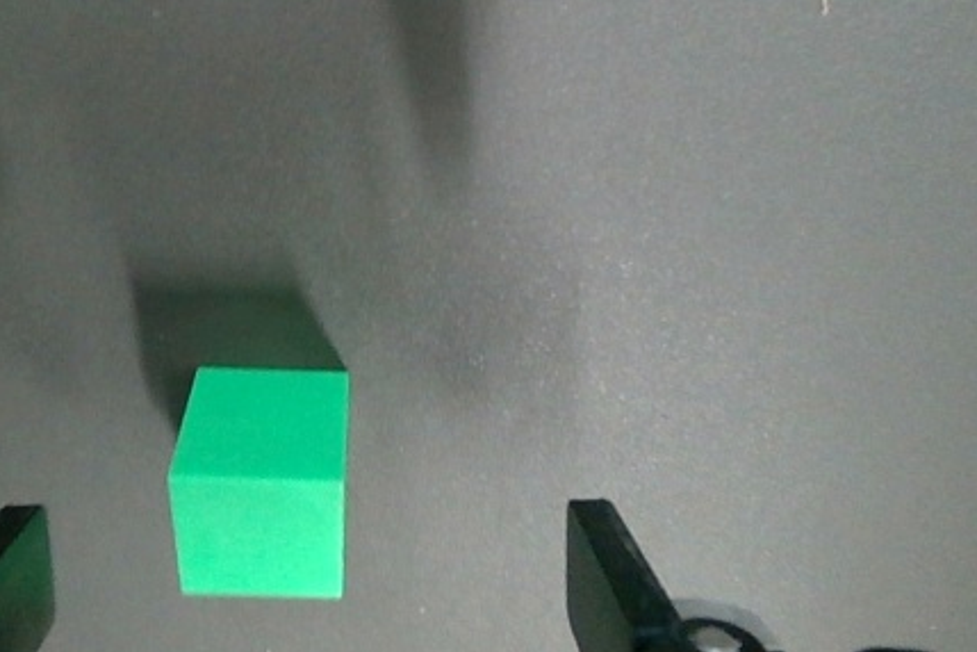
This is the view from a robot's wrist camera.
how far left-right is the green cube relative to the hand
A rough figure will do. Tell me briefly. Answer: Best guess: 10mm to the left.
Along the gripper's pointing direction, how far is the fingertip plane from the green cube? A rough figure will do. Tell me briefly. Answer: Still 9mm.
